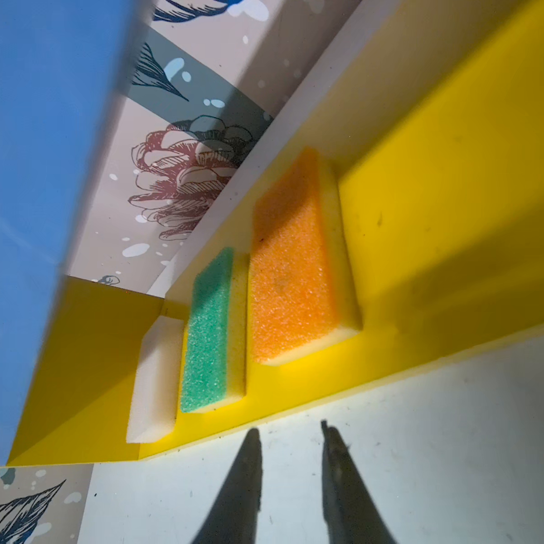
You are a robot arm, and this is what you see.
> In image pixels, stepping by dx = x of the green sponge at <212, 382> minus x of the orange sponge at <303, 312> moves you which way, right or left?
Left
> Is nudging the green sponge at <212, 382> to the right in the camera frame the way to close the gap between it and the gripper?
Yes
